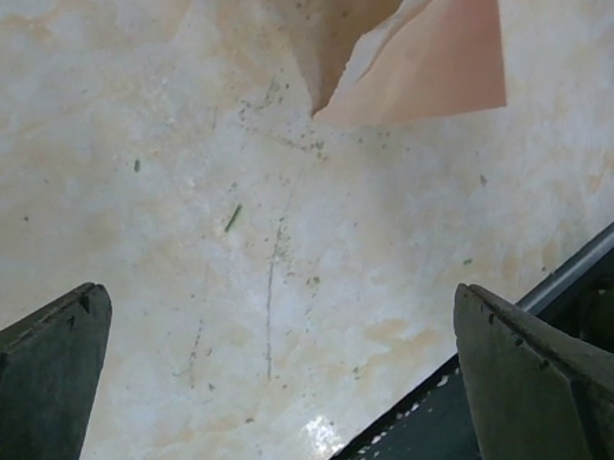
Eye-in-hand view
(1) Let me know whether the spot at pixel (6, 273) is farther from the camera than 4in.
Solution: Yes
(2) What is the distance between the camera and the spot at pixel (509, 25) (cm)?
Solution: 35.4cm
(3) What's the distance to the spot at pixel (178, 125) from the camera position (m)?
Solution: 0.258m
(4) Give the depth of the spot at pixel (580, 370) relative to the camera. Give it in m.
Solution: 0.096m
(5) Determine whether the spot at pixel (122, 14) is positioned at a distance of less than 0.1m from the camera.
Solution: No
